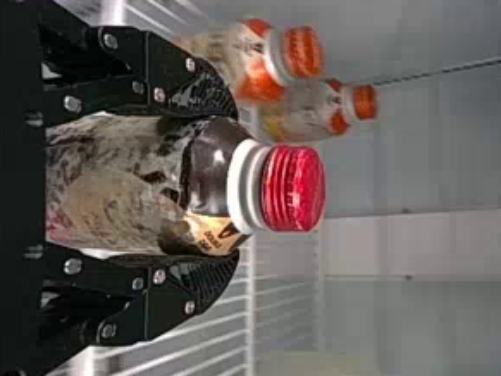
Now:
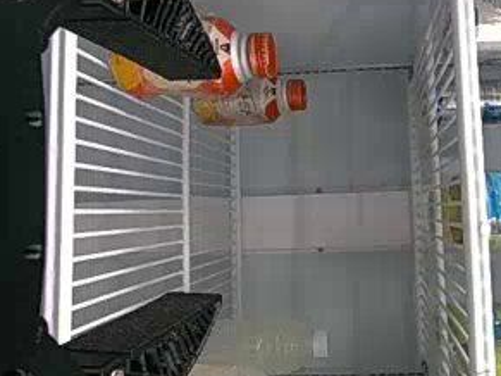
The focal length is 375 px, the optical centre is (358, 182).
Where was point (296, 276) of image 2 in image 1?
[382, 307]
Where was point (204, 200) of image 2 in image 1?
hidden
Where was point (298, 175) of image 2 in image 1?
[382, 193]
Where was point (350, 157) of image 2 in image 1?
[439, 172]
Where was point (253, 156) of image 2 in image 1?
[336, 175]
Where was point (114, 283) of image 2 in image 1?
hidden
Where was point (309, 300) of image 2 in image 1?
[396, 336]
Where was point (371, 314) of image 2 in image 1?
[469, 360]
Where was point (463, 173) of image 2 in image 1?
out of view
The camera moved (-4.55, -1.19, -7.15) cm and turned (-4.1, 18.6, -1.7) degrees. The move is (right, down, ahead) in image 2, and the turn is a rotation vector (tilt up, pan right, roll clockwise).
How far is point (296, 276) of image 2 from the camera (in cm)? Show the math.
In image 1: (382, 307)
Lens distortion: small
Without the rotation = (382, 307) rotated by (4.1, -18.6, 1.7) degrees = (255, 280)
Disparity in x = 255 − 296 = -41 px
Pixels from centre = 255 − 358 = -103 px
Depth = (focal length × move right − pixels from centre × move ahead) / disparity = (375 × (-4.55) − (-103) × (-7.15)) / (-41) = (-1706.25 − 736.45) / (-41) = -2442.7 / (-41) = 59.6 cm
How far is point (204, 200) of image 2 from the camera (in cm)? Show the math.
In image 1: hidden, so can't triangulate
Depth ≈ 56.1 cm
